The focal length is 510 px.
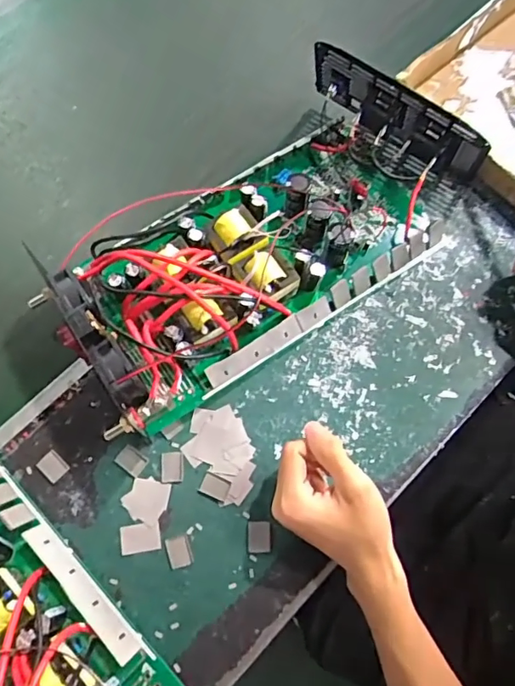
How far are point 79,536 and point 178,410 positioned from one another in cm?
13.1

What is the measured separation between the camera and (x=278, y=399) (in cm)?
46.0

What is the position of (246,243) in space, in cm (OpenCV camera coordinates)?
(-1.0, -9.1, 47.1)

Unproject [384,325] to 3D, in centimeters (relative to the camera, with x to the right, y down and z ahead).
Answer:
(11.8, -1.6, 47.8)

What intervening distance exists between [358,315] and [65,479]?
0.300 m

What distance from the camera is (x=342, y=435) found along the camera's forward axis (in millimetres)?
449

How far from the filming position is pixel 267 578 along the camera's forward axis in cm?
41.5

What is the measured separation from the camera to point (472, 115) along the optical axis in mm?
550

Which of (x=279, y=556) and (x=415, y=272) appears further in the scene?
(x=415, y=272)

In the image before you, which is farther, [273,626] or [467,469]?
[467,469]

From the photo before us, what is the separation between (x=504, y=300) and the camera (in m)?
0.483

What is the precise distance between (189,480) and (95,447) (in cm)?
8.8

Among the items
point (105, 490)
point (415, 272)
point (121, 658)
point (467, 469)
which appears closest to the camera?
point (121, 658)

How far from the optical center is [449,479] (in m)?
0.615

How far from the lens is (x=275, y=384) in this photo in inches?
18.25

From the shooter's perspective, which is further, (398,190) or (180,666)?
(398,190)

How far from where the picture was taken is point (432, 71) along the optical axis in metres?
0.562

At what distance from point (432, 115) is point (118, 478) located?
424 mm

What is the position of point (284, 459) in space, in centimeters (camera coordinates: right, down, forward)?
(2.0, 8.6, 38.1)

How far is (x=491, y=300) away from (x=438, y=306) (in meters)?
0.050

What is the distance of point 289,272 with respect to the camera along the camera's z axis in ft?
1.514

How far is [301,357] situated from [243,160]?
1.042 ft

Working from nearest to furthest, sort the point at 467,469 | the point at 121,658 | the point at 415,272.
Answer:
1. the point at 121,658
2. the point at 415,272
3. the point at 467,469
